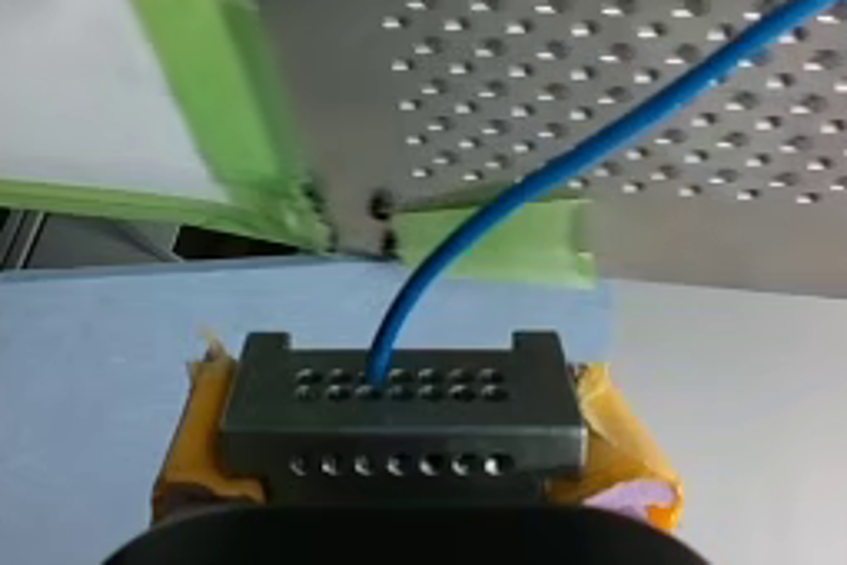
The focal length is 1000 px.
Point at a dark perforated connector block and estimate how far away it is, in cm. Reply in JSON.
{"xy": [453, 437], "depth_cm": 11.0}
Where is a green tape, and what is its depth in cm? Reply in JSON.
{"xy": [533, 247], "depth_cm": 39.5}
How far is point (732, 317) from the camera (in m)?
0.886
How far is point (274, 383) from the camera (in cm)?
11.9
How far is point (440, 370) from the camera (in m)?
0.121
